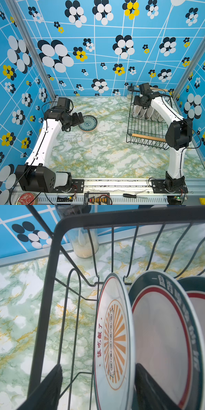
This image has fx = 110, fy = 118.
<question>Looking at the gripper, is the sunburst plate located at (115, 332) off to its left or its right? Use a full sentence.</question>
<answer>From the hand's current position, the sunburst plate located at (115, 332) is to the right.</answer>
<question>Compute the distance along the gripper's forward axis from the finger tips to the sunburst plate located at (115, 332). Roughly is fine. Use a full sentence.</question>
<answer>The gripper's remaining advance to be level with the sunburst plate located at (115, 332) is 42 mm.</answer>
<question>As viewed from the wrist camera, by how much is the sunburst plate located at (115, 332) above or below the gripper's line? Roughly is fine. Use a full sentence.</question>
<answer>In the tool frame, the up-or-down offset from the tool line to the sunburst plate located at (115, 332) is 4 mm up.</answer>
